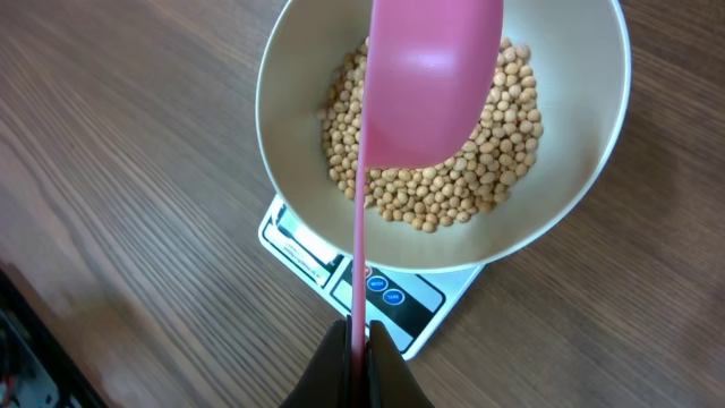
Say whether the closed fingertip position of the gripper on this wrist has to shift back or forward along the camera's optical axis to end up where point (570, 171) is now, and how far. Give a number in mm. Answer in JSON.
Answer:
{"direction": "forward", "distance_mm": 67}

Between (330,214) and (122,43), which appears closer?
(330,214)

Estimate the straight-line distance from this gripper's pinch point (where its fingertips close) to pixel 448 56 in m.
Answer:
0.08

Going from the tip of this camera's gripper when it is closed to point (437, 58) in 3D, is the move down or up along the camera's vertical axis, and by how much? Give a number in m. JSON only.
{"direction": "up", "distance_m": 0.077}

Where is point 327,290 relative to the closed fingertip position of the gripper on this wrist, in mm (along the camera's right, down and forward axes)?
(-22, 30, 177)

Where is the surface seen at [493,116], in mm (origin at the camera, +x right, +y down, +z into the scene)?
(74, -48, 202)

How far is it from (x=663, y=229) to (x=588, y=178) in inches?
4.79

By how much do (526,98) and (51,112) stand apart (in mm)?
487

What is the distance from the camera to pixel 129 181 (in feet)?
1.20

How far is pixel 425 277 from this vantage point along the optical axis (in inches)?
9.52

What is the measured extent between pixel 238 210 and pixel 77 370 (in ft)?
0.85

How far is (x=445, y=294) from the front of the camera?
0.24 m

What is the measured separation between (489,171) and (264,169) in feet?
0.61

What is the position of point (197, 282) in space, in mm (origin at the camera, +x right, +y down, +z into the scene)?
(-146, 72, 332)

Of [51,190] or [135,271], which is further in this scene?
[51,190]

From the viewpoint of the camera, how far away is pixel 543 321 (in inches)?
9.35

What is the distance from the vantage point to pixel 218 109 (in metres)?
0.33

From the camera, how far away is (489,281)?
24.9 centimetres

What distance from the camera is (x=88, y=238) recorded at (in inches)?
15.04

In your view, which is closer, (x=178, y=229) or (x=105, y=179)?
(x=178, y=229)

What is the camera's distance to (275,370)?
0.992 feet

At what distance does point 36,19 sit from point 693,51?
62.0 centimetres

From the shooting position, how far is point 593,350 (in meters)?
0.23

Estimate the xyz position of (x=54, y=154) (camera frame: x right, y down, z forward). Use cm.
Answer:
(-33.8, -5.4, 40.4)

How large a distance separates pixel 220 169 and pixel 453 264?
9.52 inches

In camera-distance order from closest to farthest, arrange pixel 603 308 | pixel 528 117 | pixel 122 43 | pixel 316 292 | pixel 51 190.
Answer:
pixel 528 117 < pixel 603 308 < pixel 316 292 < pixel 122 43 < pixel 51 190

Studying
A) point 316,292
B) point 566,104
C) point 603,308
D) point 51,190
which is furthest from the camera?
point 51,190
